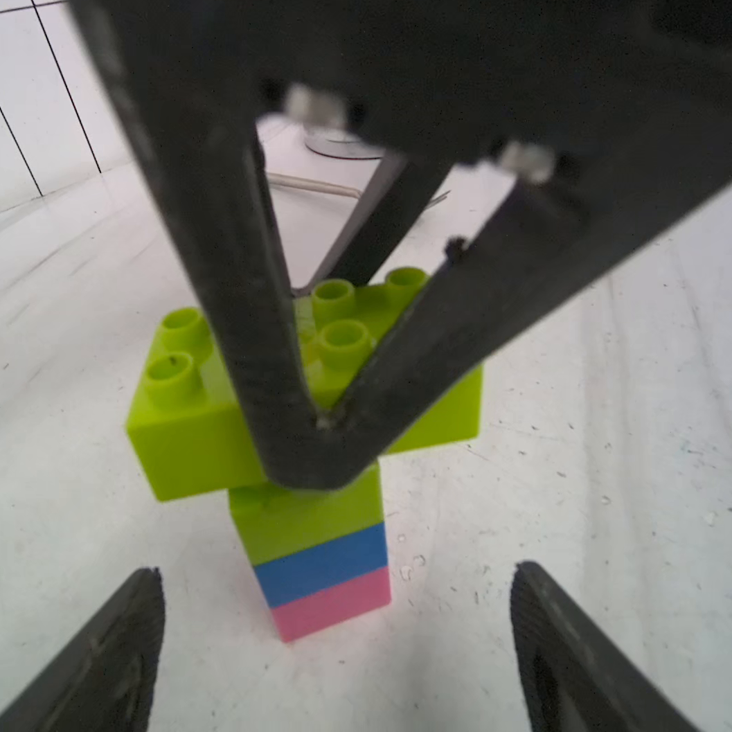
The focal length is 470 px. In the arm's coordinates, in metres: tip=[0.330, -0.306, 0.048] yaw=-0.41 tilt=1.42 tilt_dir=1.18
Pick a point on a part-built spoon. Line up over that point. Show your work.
Part-built spoon: pixel (314, 533)
Going straight down, the gripper lands at: (343, 656)
Gap right in the image ≈ -0.001 m
Gap up in the image ≈ 0.007 m
Image right, in the arm's axes = (cos(yaw), sin(yaw)) = (cos(-0.41), sin(-0.41)) = (0.917, -0.399)
Image up, in the arm's axes = (-sin(yaw), cos(yaw)) = (0.399, 0.917)
Move = gap right × image right + gap up × image up = -0.001 × (0.917, -0.399) + 0.007 × (0.399, 0.917) = (0.002, 0.007) m
Goal = tip + move = (0.330, -0.306) + (0.002, 0.007) = (0.332, -0.299) m
Length of the move = √(0.002² + 0.007²) = 0.007 m
Already lined up (within 0.02 m)? 0.007 < 0.02, so yes
